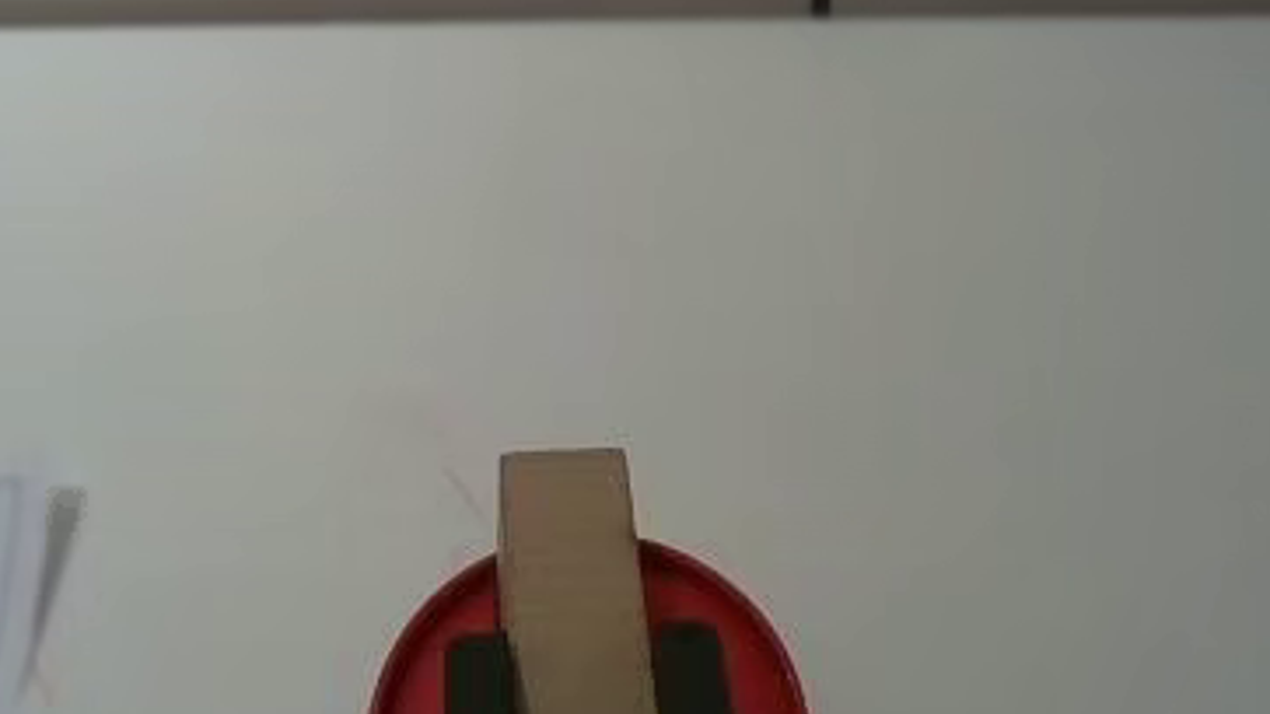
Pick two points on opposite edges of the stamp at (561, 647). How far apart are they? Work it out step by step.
True size ≈ 1.7 cm
Endpoints: (510, 652), (646, 640)
Apparent size = √((646 - 510)² + (652 - 640)²) = 137 px
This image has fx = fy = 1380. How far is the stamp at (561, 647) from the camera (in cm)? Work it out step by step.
Depth = focal length · true size / apparent size = 1380 · 1.7 / 137 = 17.1 cm
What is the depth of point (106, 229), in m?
0.312
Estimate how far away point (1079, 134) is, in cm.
31.6
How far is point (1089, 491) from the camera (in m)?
0.258
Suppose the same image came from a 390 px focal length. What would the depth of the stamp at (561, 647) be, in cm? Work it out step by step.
Depth = focal length · true size / apparent size = 390 · 1.7 / 137 = 4.8 cm
